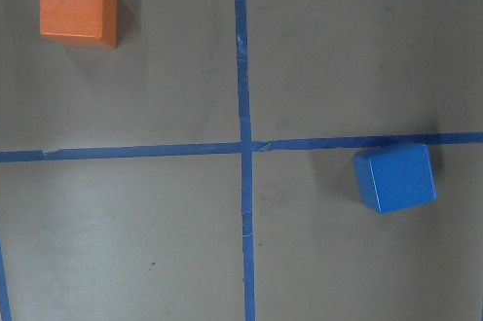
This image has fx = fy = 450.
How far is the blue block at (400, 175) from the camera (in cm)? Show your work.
Physical size ≈ 6.2 cm
Edge pixels: (358, 185), (430, 169)
Size in the image = √((430 - 358)² + (185 - 169)²) = 74 px
Depth = focal length · physical size / size in the image = 450 · 6.2 / 74 = 37.7 cm
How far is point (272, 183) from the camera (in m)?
0.425
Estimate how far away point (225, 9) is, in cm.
39.5
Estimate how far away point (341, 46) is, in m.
0.400
